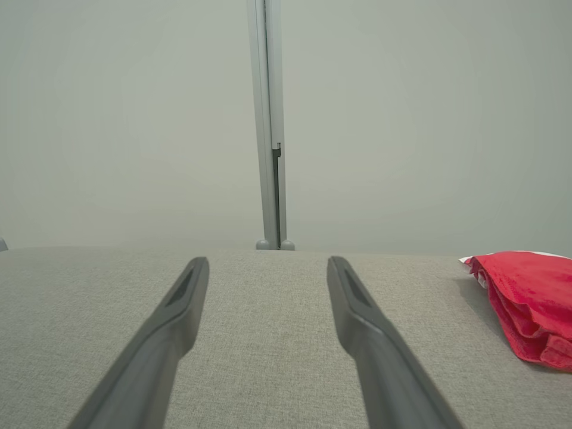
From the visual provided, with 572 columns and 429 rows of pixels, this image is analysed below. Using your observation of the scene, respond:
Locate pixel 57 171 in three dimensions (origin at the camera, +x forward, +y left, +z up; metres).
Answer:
(0.839, 0.689, 0.131)

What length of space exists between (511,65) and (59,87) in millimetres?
1068

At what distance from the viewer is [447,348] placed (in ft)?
0.853

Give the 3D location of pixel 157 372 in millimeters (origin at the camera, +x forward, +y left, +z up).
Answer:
(63, 30, -36)

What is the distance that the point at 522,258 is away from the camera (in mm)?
322

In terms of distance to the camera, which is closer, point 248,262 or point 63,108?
point 248,262

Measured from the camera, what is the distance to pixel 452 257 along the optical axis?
45.0 cm

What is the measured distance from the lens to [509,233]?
749 mm

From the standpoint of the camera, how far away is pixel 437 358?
0.816 ft

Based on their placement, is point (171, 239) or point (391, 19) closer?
point (391, 19)

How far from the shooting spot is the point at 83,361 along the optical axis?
0.798ft

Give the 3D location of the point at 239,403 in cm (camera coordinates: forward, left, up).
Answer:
(20.6, 3.4, -14.1)

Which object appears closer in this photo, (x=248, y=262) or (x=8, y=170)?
(x=248, y=262)

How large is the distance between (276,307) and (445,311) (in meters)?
0.178

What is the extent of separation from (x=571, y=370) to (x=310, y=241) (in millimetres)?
620

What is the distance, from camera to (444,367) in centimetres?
24.0

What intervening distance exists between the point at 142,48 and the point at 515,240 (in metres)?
1.023

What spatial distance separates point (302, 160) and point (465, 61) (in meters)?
0.388

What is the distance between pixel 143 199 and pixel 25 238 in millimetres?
510

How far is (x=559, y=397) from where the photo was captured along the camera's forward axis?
0.212 meters

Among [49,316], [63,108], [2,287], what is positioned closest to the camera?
[49,316]

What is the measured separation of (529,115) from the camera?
661mm

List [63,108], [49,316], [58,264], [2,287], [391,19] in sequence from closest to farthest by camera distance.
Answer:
[49,316] < [2,287] < [58,264] < [391,19] < [63,108]
